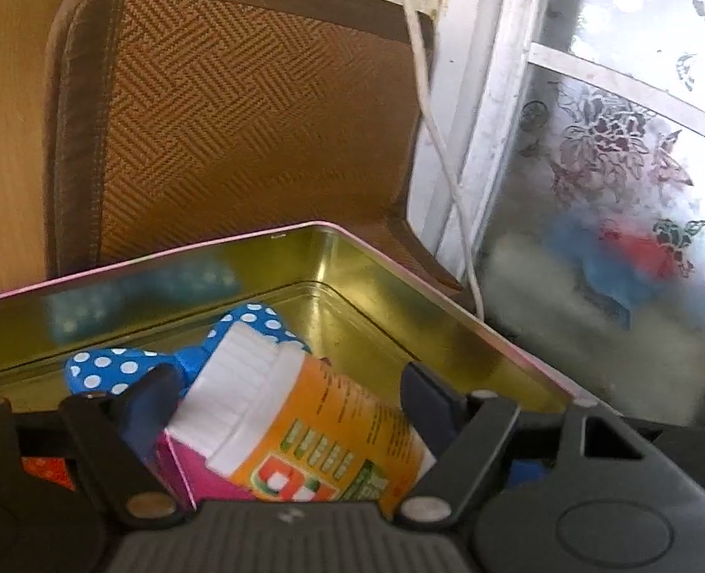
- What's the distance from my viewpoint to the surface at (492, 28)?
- About 41.6 cm
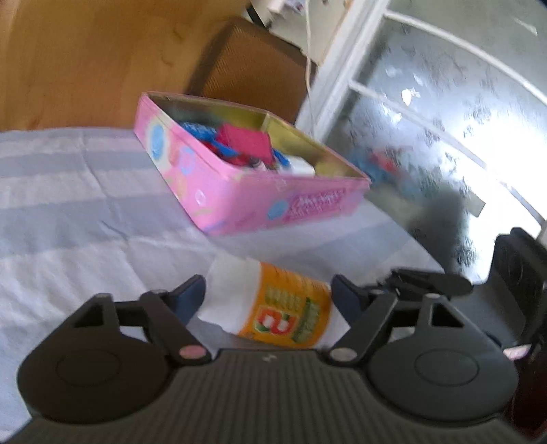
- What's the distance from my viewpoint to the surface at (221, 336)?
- About 14.6 cm
